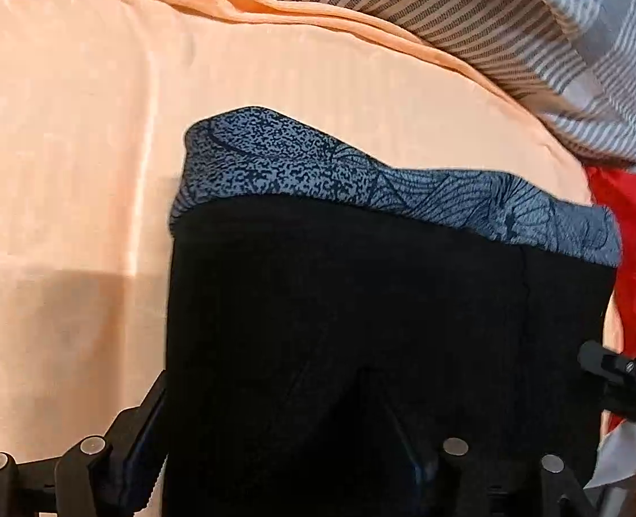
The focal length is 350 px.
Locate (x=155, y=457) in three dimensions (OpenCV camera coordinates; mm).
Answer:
(-44, 54, 78)

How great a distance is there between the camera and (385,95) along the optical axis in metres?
0.279

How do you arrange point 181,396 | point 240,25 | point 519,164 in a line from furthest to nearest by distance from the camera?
point 519,164 → point 240,25 → point 181,396

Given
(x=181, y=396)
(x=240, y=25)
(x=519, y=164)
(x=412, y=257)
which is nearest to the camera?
(x=181, y=396)

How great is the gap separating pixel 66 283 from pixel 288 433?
0.441 feet

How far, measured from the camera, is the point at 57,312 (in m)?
0.142

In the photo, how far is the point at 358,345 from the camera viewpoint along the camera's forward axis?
4.70 inches

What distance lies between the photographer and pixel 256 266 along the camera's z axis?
0.111 metres

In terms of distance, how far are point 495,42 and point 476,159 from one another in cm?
14.8

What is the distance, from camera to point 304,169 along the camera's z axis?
12.9 cm

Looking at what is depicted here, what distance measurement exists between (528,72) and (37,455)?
569 millimetres

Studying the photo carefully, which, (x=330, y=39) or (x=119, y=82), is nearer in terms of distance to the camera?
(x=119, y=82)

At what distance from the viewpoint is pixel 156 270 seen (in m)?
0.173

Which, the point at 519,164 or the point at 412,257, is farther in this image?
the point at 519,164

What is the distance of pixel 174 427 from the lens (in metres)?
0.091

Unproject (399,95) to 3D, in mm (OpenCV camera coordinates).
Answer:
(76, -146, 287)

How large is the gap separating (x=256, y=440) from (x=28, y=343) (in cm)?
13.3

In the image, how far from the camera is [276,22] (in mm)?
243

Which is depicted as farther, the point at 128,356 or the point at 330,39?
the point at 330,39

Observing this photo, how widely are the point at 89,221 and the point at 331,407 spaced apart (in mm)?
149

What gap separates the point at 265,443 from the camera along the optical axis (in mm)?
99

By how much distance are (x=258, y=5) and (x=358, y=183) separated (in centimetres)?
21.2

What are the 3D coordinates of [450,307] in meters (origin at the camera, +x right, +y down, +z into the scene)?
(0.055, 0.019, 0.137)
